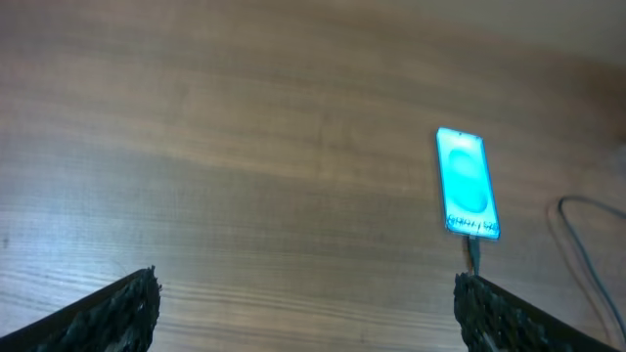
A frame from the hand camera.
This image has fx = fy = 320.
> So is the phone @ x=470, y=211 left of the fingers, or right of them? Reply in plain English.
Confirmed: right.
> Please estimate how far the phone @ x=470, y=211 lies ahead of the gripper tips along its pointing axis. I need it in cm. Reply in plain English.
24.6 centimeters along the approach axis.
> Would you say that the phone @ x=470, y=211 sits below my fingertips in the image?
No.
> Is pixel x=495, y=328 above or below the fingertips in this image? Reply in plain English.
In the image, pixel x=495, y=328 is below the fingertips.
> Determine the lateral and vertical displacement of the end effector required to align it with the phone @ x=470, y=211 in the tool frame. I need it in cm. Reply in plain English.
The gripper should go 18.5 centimeters to the right and 12.8 centimeters down.
